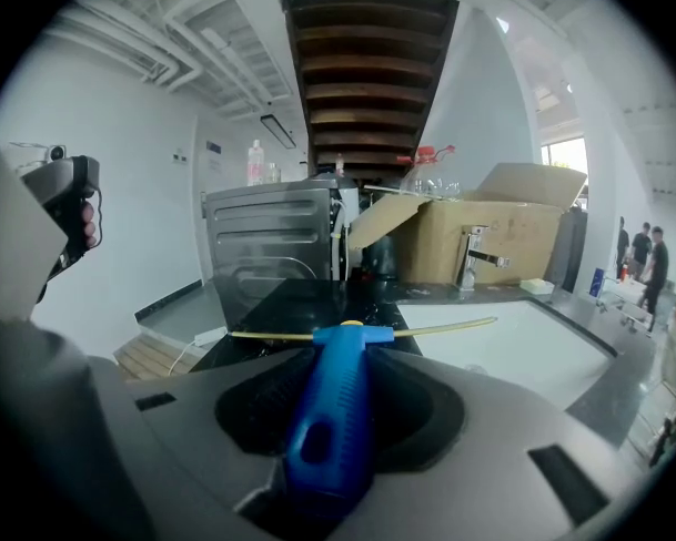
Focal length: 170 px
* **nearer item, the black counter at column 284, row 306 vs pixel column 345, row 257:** the black counter at column 284, row 306
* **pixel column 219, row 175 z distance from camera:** 182 centimeters
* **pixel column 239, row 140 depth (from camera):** 201 centimeters
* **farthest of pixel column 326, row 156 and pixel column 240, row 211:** pixel column 326, row 156
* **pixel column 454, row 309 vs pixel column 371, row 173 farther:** pixel column 371, row 173
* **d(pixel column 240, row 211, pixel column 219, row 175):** 209 centimeters
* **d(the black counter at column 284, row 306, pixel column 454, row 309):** 36 centimeters
